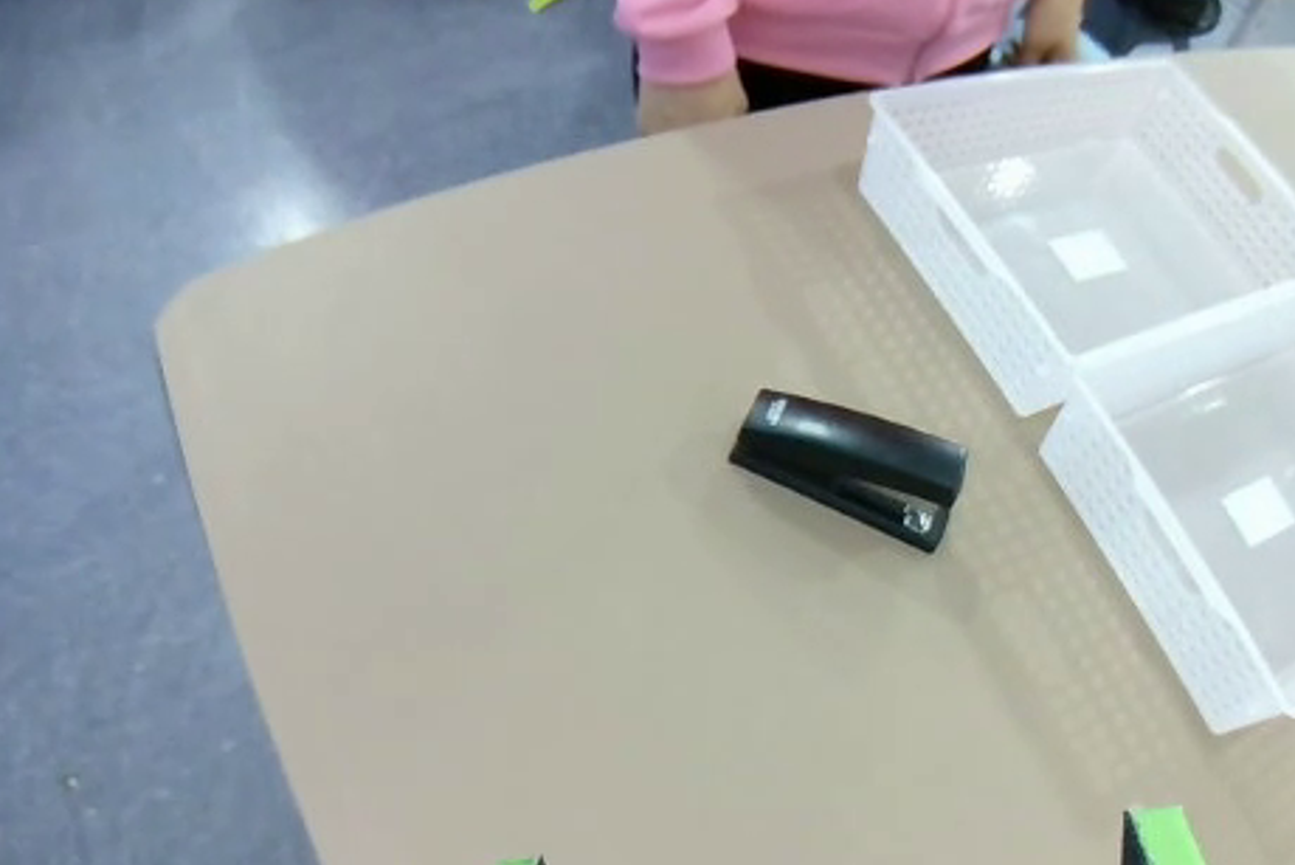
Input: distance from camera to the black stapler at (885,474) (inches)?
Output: 19.5 in.
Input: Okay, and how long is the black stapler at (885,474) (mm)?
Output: 110 mm.
